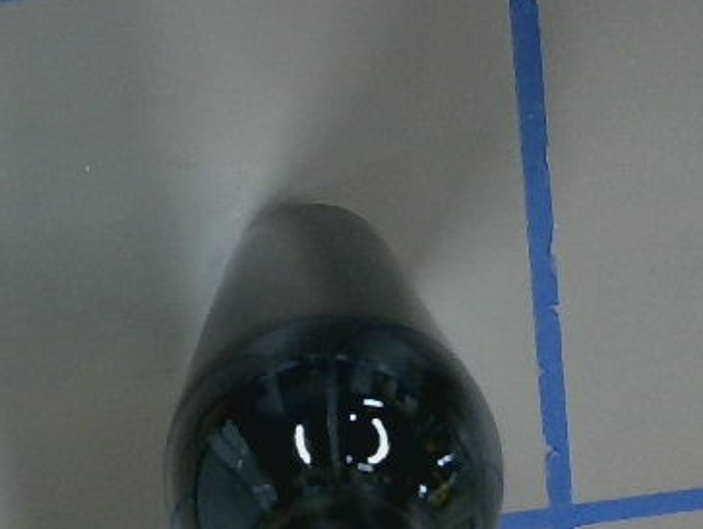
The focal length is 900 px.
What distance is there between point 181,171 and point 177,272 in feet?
0.13

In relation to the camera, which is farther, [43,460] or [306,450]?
[43,460]

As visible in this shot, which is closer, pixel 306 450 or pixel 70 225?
pixel 306 450

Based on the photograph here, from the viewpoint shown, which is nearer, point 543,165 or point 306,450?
point 306,450

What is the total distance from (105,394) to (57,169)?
0.09m

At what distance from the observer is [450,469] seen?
0.17 metres

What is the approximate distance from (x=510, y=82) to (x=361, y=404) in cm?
19.5

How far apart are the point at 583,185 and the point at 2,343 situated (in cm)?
23.3

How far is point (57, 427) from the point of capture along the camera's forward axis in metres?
0.36

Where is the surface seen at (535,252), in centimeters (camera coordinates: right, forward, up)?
(7.0, 34.7, 0.4)

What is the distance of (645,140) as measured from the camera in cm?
33.9

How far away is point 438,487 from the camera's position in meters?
0.17

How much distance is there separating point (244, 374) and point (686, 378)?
0.782 ft

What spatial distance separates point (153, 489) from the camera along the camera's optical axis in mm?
364

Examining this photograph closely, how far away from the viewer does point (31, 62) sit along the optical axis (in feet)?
1.06

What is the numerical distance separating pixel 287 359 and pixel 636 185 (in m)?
0.21

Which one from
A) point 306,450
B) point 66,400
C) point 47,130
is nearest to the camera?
point 306,450

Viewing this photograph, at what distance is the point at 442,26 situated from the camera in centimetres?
32.7

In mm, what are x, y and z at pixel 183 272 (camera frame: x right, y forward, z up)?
(-65, 343, -3)

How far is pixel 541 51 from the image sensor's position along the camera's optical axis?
0.33 meters

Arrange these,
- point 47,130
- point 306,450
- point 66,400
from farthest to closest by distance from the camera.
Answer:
point 66,400
point 47,130
point 306,450

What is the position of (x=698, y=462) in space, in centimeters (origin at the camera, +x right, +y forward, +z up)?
(14.0, 37.0, -8.0)

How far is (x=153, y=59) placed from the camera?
32.4 cm
